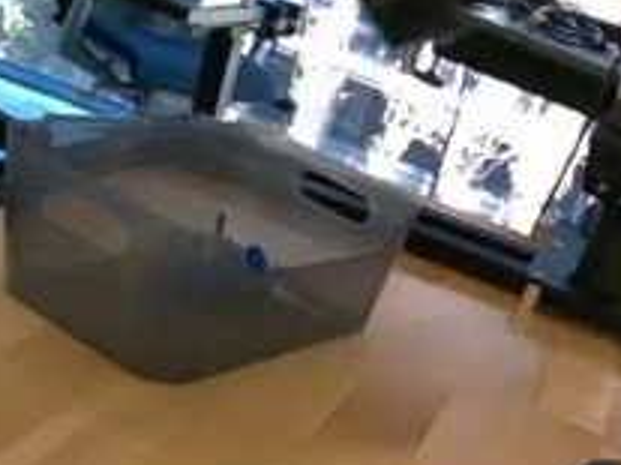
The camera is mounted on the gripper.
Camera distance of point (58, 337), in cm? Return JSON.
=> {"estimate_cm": 52.7}
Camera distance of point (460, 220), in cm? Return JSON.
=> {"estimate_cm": 85.8}
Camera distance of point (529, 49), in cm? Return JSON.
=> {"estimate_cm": 124.7}
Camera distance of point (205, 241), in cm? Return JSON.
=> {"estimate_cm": 48.8}
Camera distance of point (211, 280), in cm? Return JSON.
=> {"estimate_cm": 49.6}
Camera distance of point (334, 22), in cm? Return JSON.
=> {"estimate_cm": 358.8}
